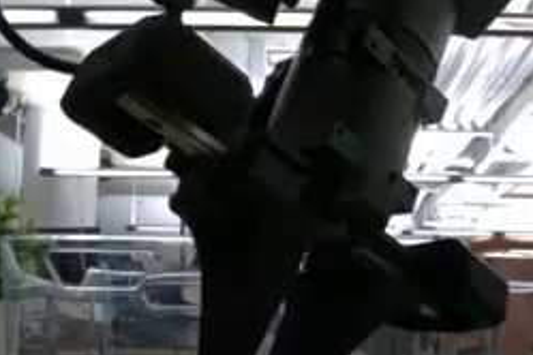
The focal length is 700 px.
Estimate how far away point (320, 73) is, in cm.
25.4
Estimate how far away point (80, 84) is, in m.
0.22
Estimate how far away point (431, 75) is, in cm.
27.3
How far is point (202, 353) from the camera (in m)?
0.24
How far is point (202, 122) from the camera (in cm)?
19.9
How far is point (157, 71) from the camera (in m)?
0.19
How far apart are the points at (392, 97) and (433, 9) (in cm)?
4.6
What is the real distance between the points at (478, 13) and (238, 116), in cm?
14.8
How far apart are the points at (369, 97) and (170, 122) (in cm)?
7.3
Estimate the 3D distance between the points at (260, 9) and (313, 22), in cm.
2.2
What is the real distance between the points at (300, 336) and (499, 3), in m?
0.16
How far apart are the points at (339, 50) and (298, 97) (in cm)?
2.3
